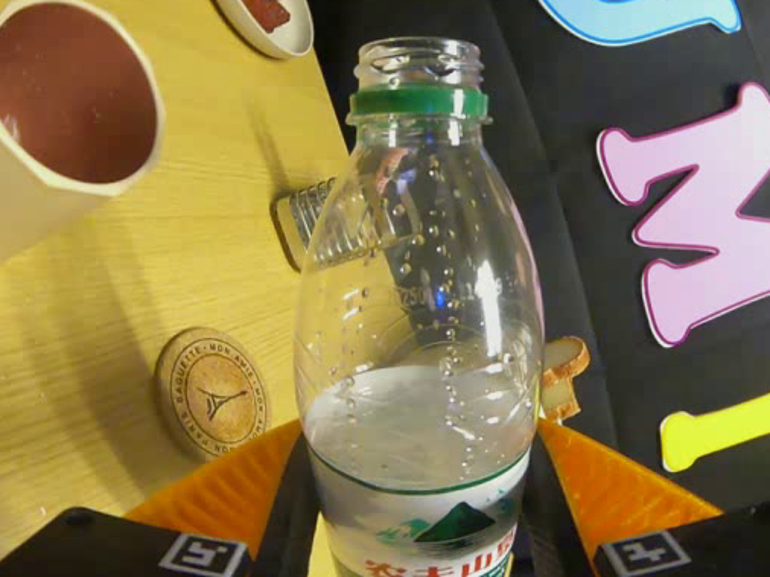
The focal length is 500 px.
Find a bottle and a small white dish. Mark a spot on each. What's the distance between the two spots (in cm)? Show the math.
Bottle: pixel (416, 358), depth ≈ 9.5 cm
Small white dish: pixel (280, 49), depth ≈ 49.1 cm
Gap across the image ≈ 28.2 cm
Depth gap = 49.1 - 9.5 = 39.6 cm
Straight-line distance = √(gap across the image² + depth gap²) = √(28.2² + 39.6²) = 48.6 cm
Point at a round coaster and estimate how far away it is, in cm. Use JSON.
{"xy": [206, 376], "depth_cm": 24.4}
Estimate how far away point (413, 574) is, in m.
0.096
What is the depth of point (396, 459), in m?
0.094
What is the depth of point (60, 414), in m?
0.155
